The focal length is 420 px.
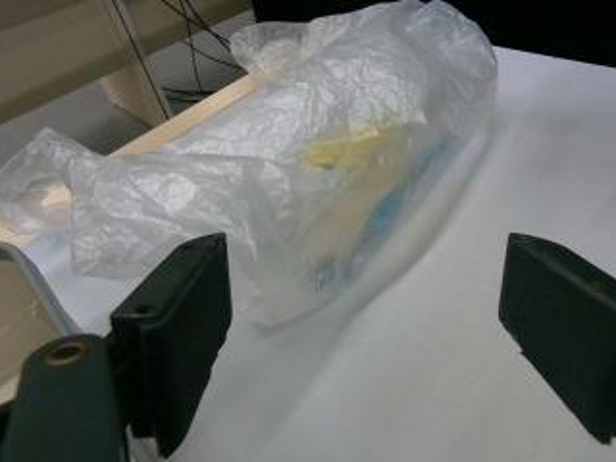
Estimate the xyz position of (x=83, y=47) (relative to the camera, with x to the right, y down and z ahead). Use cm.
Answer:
(-72.8, -60.0, 139.9)

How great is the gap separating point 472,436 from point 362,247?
134 mm

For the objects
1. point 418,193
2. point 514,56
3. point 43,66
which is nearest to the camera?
point 418,193

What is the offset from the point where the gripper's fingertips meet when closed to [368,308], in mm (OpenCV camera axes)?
(24, 43, 158)

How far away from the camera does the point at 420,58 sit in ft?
1.091

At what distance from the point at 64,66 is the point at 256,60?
1249 millimetres

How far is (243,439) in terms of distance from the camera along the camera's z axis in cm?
22.9

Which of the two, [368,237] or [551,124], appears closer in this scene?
[368,237]

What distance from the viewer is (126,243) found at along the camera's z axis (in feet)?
0.755

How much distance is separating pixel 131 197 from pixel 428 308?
18.9cm

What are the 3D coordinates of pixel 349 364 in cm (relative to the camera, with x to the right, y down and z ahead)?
(2.5, 8.0, 24.7)

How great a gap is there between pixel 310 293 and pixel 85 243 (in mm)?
132

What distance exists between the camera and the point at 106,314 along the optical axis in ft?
1.001

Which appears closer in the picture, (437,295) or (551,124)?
(437,295)

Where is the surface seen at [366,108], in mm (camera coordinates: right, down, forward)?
(42, -86, 293)

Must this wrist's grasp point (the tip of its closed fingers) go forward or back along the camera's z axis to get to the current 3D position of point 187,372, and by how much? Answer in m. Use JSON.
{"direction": "back", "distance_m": 0.036}

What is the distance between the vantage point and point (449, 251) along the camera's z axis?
29.1 centimetres

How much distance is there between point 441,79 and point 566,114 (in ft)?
0.462

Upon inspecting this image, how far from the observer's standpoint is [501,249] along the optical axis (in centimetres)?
28.4

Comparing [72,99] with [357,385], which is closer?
[357,385]

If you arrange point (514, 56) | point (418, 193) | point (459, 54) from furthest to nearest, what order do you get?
1. point (514, 56)
2. point (459, 54)
3. point (418, 193)

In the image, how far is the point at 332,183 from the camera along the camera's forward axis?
0.261 m

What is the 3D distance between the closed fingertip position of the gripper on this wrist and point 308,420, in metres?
0.152

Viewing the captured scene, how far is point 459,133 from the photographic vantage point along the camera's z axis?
0.348 metres

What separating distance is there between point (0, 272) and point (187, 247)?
211 millimetres

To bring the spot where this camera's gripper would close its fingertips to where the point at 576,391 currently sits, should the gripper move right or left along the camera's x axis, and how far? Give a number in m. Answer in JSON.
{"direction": "right", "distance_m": 0.034}

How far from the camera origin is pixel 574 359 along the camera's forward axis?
2.96 inches
